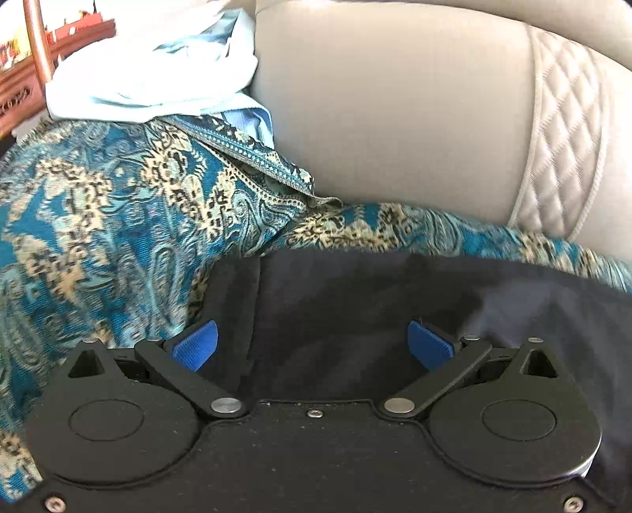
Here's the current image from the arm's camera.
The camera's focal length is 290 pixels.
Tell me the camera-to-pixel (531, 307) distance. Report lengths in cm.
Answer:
about 17.4 cm
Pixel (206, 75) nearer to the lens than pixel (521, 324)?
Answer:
no
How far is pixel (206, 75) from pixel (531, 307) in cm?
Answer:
about 39.5 cm
